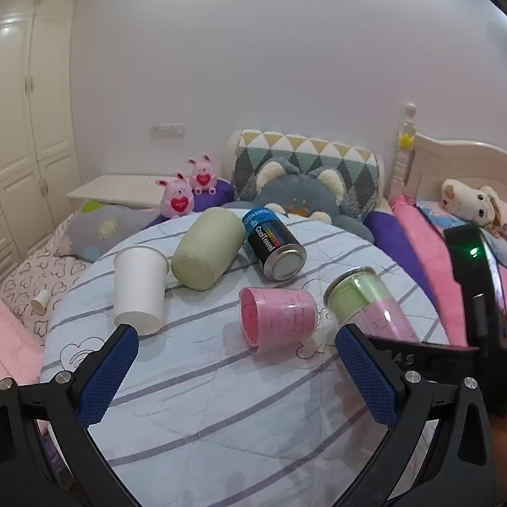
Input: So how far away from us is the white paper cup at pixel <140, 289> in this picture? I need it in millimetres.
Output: 237 millimetres.
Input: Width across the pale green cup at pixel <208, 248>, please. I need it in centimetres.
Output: 7.2 centimetres.
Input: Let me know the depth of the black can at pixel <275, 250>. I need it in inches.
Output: 11.8 inches.
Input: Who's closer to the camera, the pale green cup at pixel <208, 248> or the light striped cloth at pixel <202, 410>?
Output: The light striped cloth.
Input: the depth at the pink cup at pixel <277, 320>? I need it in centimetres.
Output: 21.5 centimetres.
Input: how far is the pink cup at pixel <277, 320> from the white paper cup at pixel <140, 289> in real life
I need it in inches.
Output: 5.6 inches.
